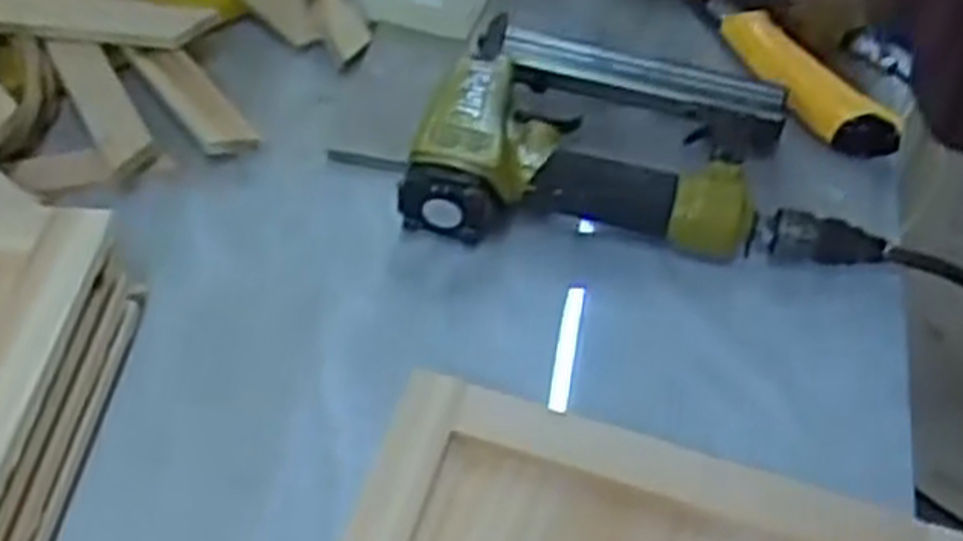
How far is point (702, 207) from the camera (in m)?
0.575
